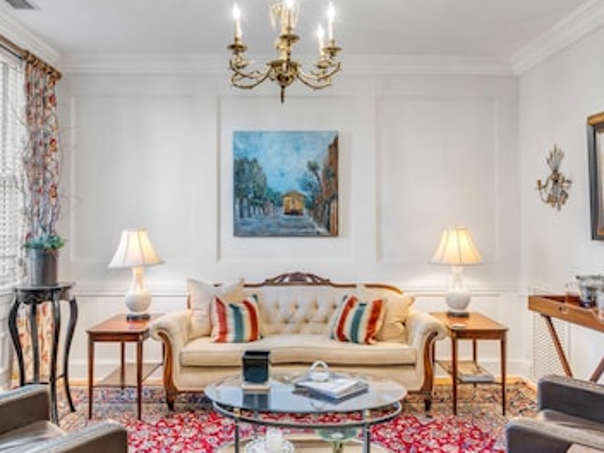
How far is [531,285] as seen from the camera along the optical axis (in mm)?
4819

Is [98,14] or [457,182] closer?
[98,14]

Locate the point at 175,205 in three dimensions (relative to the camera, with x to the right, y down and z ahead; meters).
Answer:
(-1.18, -0.20, 4.89)

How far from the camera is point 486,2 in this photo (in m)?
3.65

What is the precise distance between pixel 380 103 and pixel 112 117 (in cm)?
249

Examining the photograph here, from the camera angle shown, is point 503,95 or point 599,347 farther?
point 503,95

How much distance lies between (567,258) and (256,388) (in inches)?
107

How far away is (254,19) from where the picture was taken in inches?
153

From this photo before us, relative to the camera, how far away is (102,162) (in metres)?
4.83

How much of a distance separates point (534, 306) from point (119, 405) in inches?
125

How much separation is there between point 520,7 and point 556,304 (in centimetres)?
208

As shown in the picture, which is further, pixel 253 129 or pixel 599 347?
pixel 253 129

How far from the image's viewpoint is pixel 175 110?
192 inches

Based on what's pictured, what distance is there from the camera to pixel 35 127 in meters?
4.29

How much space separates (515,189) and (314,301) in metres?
2.19

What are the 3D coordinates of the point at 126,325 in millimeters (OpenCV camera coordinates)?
(-1372, 764, 4097)

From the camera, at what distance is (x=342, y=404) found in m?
2.82

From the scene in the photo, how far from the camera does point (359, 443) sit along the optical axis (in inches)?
124

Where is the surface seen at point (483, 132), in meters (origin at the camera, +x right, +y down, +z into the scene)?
(1.69, -0.88, 4.99)

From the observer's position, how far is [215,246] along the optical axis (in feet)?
16.1

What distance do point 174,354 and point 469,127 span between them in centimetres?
331
